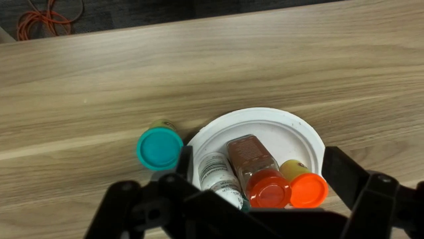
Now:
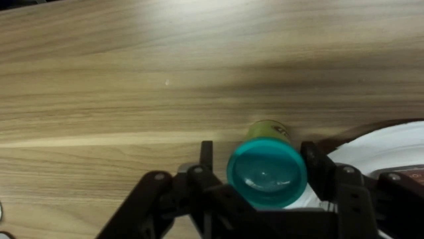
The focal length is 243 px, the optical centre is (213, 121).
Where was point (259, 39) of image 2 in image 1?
[145, 69]
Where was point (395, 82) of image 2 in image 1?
[225, 90]
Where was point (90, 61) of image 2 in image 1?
[18, 90]
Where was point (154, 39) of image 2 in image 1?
[71, 72]
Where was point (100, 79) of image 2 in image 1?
[27, 103]
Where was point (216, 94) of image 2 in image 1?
[122, 106]
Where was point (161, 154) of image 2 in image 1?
[85, 154]
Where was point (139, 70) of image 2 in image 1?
[61, 94]
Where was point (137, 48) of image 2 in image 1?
[59, 78]
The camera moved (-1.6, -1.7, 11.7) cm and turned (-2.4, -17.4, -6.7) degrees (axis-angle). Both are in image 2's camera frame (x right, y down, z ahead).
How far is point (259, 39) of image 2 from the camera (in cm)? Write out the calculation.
In image 1: (145, 69)
Lens distortion: small
With the camera's turn undone = (145, 69) rotated by (2.4, 17.4, 6.7) degrees = (227, 57)
Shift in x = 227 - 259 = -32 px
Pixels from centre = 227 - 213 = 14 px
Depth = (focal length × move right - pixels from centre × move ahead) / shift = (243 × (-1.6) - 14 × 11.7) / (-32) = (-388.8 - 163.8) / (-32) = -552.6 / (-32) = 17.3 cm
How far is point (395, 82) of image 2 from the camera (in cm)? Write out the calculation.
In image 1: (225, 90)
Lens distortion: small
With the camera's turn undone = (225, 90) rotated by (2.4, 17.4, 6.7) degrees = (307, 83)
Shift in x = 307 - 395 = -88 px
Pixels from centre = 307 - 213 = 94 px
Depth = (focal length × move right - pixels from centre × move ahead) / shift = (243 × (-1.6) - 94 × 11.7) / (-88) = (-388.8 - 1099.8) / (-88) = -1488.6 / (-88) = 16.9 cm
